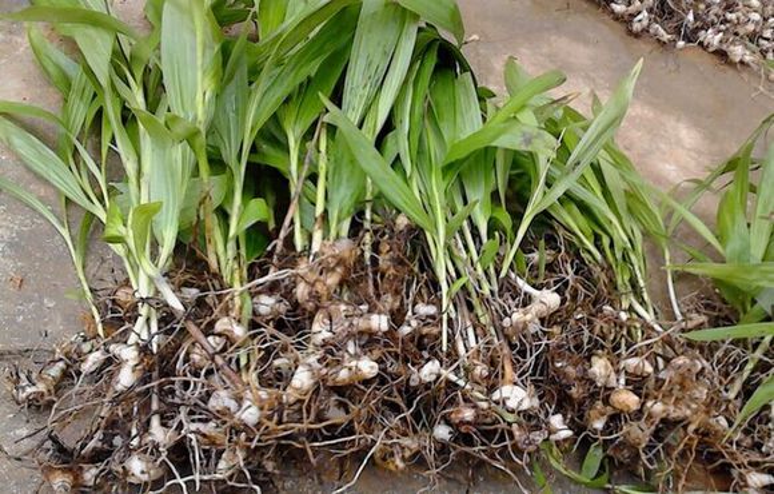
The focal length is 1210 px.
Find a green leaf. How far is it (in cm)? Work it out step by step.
Location: (594, 138)
Edges: (542, 210), (642, 62)
Apparent size = √((642 − 542)² + (210 − 62)²) = 179 px
True size ≈ 14.8 cm
Depth = focal length × true size / apparent size = 1210 × 14.8 / 179 = 100.0 cm
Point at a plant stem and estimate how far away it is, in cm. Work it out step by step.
Location: (320, 192)
Edges: (311, 257), (324, 126)
Apparent size = √((324 − 311)² + (257 − 126)²) = 132 px
True size ≈ 10.7 cm
Depth = focal length × true size / apparent size = 1210 × 10.7 / 132 = 98.1 cm
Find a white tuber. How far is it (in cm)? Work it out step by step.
Location: (355, 371)
Edges: (328, 382), (376, 363)
Apparent size = √((376 − 328)² + (382 − 363)²) = 52 px
True size ≈ 3.8 cm
Depth = focal length × true size / apparent size = 1210 × 3.8 / 52 = 88.4 cm
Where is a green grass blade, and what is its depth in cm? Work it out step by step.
Location: (379, 170)
Edges: (326, 102), (430, 230)
Apparent size = √((430 − 326)² + (230 − 102)²) = 165 px
True size ≈ 13.2 cm
Depth = focal length × true size / apparent size = 1210 × 13.2 / 165 = 96.8 cm
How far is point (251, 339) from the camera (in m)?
0.924
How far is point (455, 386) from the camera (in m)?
0.933
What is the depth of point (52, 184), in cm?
103.9
